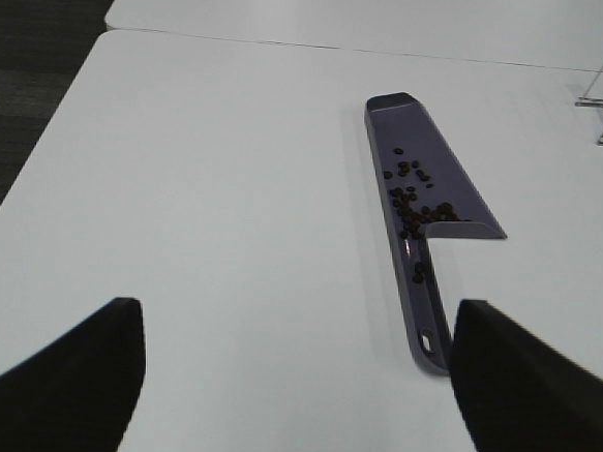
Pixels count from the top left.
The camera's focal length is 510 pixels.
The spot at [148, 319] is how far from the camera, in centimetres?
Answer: 38.5 centimetres or so.
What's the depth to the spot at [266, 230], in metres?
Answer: Its depth is about 0.446 metres.
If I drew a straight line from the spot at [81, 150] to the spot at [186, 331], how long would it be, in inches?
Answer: I get 8.9 inches.
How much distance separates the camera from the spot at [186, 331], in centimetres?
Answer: I'd say 38.1 centimetres.
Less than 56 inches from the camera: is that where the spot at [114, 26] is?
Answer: yes
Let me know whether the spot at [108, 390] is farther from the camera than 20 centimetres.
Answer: no
